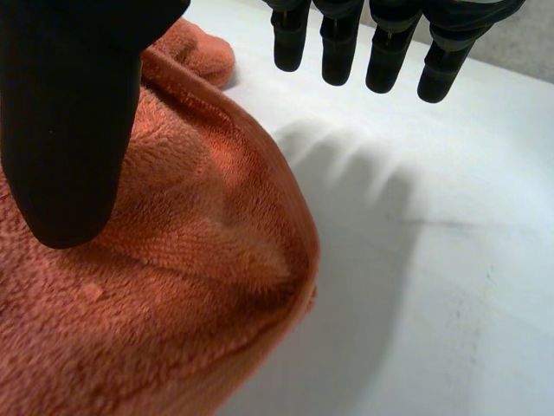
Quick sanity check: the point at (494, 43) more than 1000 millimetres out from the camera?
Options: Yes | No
No

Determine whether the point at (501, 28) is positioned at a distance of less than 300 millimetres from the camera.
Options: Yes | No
No

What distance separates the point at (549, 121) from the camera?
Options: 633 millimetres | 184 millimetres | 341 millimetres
341 millimetres

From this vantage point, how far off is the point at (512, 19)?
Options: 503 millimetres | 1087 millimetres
503 millimetres

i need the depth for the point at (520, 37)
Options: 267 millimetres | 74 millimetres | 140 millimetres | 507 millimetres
507 millimetres

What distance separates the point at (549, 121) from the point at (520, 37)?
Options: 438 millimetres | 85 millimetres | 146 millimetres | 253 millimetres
253 millimetres

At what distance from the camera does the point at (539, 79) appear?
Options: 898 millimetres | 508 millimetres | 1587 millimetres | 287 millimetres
508 millimetres

